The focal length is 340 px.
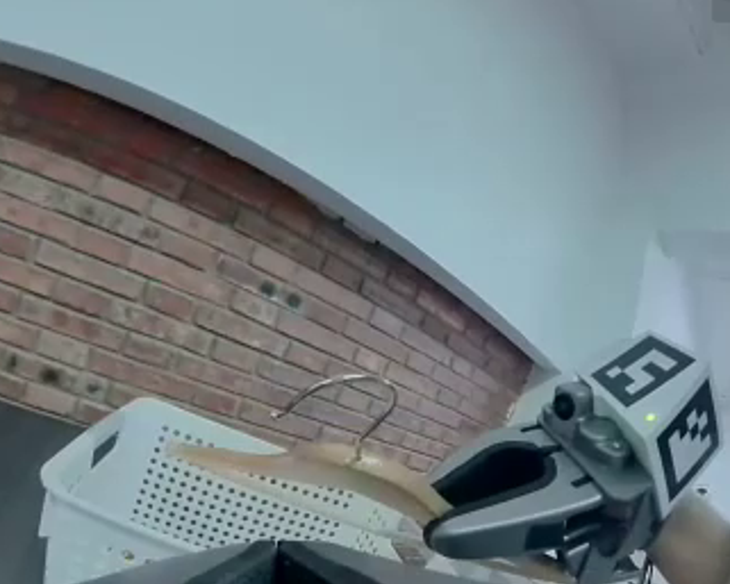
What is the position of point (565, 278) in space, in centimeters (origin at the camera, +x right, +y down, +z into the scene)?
(72.9, -7.1, 125.4)

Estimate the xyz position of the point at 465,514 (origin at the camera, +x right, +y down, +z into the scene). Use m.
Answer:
(0.063, 0.121, 0.171)

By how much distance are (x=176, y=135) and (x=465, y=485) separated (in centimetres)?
80.1

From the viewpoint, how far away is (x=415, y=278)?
1032mm

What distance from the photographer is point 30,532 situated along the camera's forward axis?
21.4 centimetres

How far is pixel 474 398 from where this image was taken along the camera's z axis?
48.33 inches

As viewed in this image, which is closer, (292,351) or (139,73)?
(139,73)

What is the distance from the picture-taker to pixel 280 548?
84mm

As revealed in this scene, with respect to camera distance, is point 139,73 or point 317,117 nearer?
point 139,73

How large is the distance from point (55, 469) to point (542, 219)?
132.6cm

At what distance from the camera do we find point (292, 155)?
677 millimetres

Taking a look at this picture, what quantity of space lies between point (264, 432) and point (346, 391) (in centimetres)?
25.2

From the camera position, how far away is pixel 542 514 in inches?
6.28

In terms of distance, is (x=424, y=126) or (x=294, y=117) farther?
(x=424, y=126)

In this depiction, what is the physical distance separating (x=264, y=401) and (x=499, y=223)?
81.6 centimetres

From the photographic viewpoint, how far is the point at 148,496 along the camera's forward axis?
12.81 inches

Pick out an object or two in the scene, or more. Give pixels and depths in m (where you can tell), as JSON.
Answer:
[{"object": "white perforated basket", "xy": [123, 487]}, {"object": "brick wall", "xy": [1, 273], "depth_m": 0.453}]

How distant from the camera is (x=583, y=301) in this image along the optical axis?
134.4 centimetres
